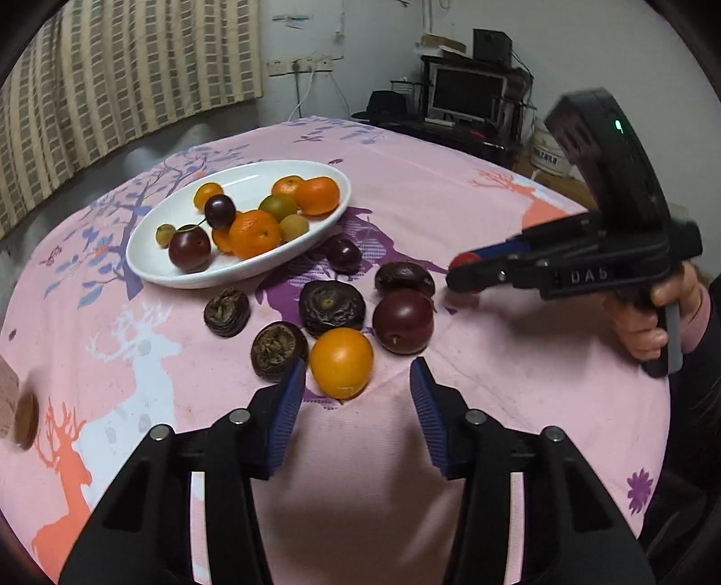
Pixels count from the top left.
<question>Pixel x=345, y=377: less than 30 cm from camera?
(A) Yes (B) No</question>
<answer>A</answer>
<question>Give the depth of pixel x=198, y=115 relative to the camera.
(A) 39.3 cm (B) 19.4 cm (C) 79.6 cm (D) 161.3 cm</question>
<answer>C</answer>
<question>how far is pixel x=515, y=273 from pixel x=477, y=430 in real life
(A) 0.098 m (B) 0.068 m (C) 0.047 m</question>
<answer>A</answer>
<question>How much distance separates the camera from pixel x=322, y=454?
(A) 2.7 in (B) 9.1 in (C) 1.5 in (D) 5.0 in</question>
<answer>D</answer>
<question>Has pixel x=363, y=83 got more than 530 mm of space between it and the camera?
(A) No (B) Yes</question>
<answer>B</answer>
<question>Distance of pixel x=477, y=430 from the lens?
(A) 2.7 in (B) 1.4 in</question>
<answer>A</answer>
